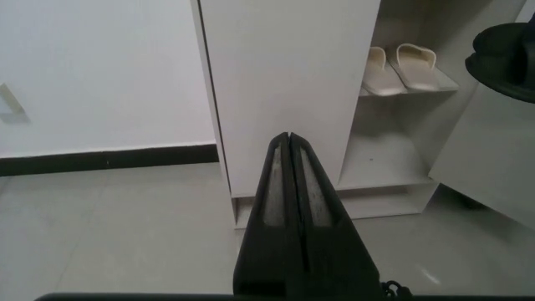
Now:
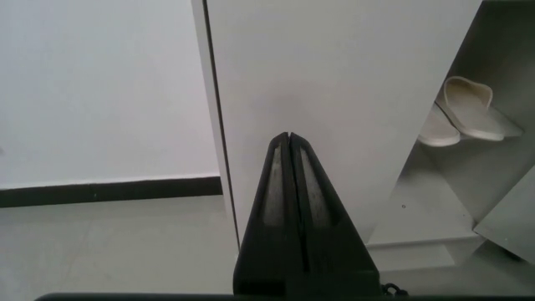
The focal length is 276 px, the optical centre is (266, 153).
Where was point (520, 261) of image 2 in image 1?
[475, 208]
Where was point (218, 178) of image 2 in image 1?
[215, 146]
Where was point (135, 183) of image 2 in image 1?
[141, 151]
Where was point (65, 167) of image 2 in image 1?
[81, 136]
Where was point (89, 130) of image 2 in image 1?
[103, 100]
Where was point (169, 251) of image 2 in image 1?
[173, 206]
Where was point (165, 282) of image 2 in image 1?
[170, 229]
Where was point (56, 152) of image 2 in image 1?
[74, 122]
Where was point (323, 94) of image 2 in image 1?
[285, 43]
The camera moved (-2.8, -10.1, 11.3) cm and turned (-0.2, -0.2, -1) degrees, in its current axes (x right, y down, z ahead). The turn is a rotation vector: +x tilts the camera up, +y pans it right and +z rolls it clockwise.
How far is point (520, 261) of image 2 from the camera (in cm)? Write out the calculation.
In image 1: (475, 208)
Lens distortion: small
Without the rotation = (475, 208) rotated by (0.2, 0.2, 1) degrees = (475, 211)
Parallax in y = 211 - 261 = -50 px
Pixels from centre = 211 - 153 = 58 px
Depth = (focal length · move down - pixels from centre · move ahead) / parallax = (276 · (-10.1) - 58 · 11.3) / (-50) = (-2787.6 - 655.4) / (-50) = -3443 / (-50) = 68.9 cm
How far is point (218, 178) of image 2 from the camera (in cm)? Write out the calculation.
In image 1: (215, 146)
Lens distortion: small
Without the rotation = (215, 146) rotated by (0.2, 0.2, 1) degrees = (216, 144)
Parallax in y = 144 - 178 = -34 px
Pixels from centre = 144 - 153 = -9 px
Depth = (focal length · move down - pixels from centre · move ahead) / parallax = (276 · (-10.1) - (-9) · 11.3) / (-34) = (-2787.6 - (-101.7)) / (-34) = -2685.9 / (-34) = 79.0 cm
